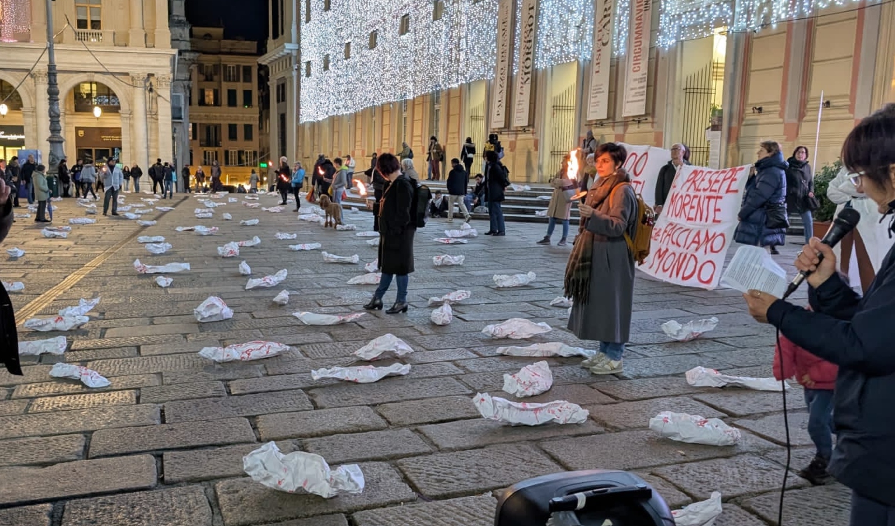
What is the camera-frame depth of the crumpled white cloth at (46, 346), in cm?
559.8
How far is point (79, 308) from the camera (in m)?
7.08
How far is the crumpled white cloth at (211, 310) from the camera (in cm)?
689.1
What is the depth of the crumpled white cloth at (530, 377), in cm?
481.6
